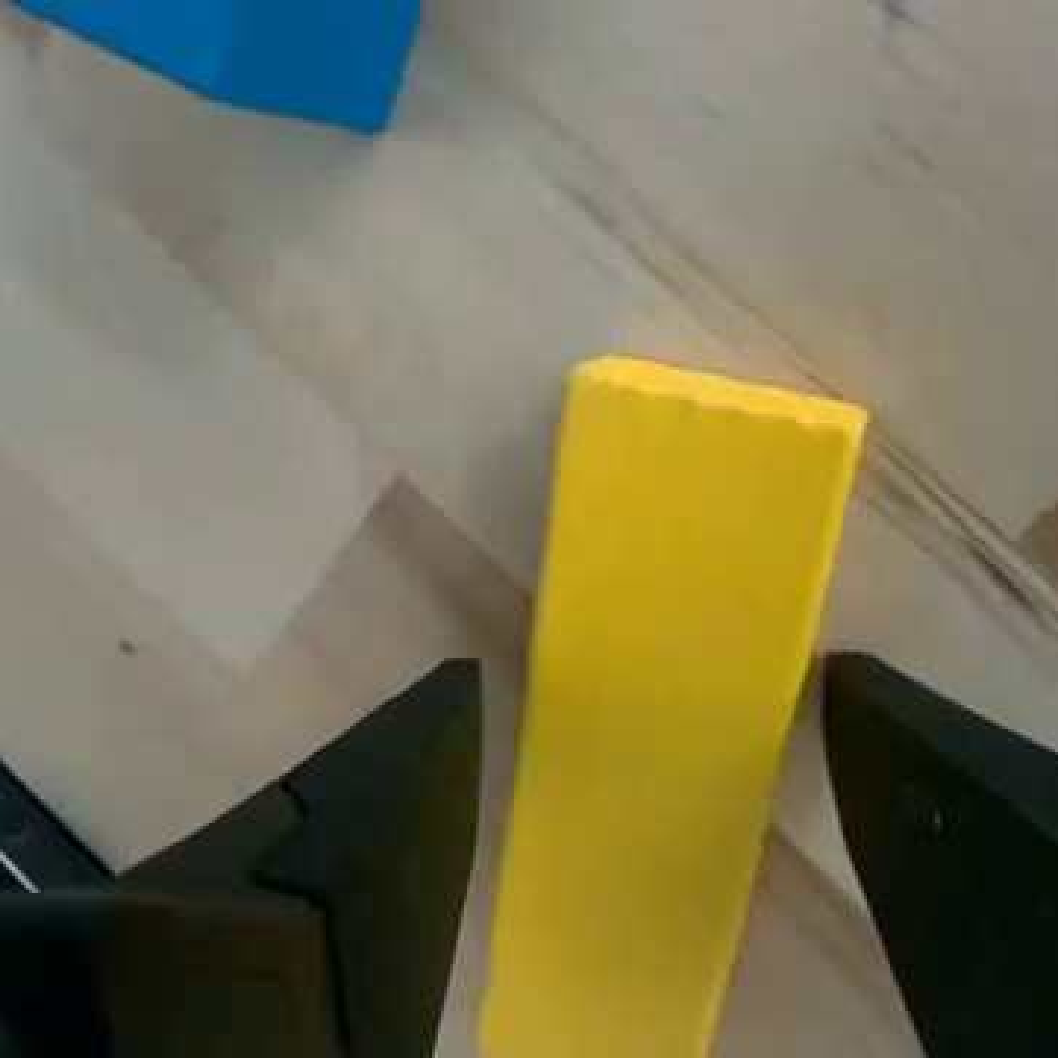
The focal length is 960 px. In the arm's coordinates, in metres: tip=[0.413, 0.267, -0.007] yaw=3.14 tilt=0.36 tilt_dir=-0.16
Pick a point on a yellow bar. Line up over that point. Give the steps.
Yellow bar: pixel (686, 677)
Where the gripper would land: (669, 694)
Gap right in the image ≈ 0.004 m
Gap up in the image ≈ 0.007 m
Image right, in the arm's axes = (cos(yaw), sin(yaw)) = (cos(3.14), sin(3.14)) = (-1.000, 0.002)
Image up, in the arm's axes = (-sin(yaw), cos(yaw)) = (-0.002, -1.000)
Move = gap right · image right + gap up · image up = 0.004 · (-1.000, 0.002) + 0.007 · (-0.002, -1.000) = (-0.004, -0.007) m
Goal = tip + move = (0.413, 0.267) + (-0.004, -0.007) = (0.409, 0.260) m
Length of the move = √((-0.004)² + (-0.007)²) = 0.008 m
Lined up already (within 0.02 m)? 0.008 < 0.02, so yes
